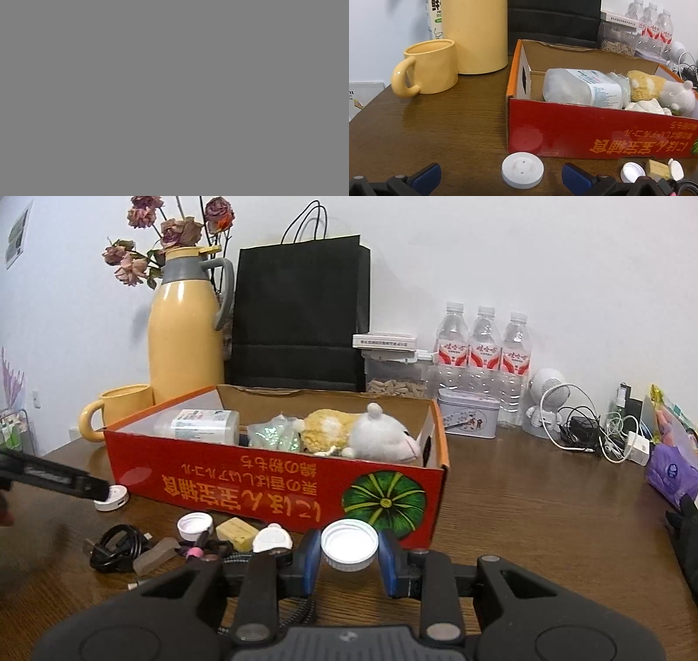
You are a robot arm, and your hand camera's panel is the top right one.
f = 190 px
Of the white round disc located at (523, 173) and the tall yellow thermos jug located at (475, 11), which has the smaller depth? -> white round disc
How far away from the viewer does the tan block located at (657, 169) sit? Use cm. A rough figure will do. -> 16
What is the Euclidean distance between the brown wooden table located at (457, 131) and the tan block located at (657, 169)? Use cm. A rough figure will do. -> 25
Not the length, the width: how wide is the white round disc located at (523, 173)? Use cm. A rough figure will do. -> 4
